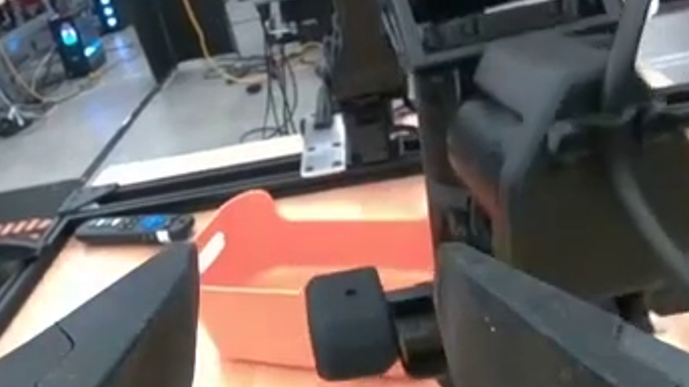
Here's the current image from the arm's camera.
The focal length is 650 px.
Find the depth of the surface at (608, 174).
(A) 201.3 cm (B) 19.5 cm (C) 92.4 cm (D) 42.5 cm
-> B
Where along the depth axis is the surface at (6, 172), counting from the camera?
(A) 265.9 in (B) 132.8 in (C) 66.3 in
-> B
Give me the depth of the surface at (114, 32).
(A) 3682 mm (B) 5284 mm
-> B
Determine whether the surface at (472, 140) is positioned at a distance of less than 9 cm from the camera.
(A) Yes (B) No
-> B
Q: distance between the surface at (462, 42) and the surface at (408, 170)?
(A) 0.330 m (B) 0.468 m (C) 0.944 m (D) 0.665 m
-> B
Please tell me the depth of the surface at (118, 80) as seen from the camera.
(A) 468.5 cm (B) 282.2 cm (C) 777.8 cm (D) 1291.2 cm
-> A
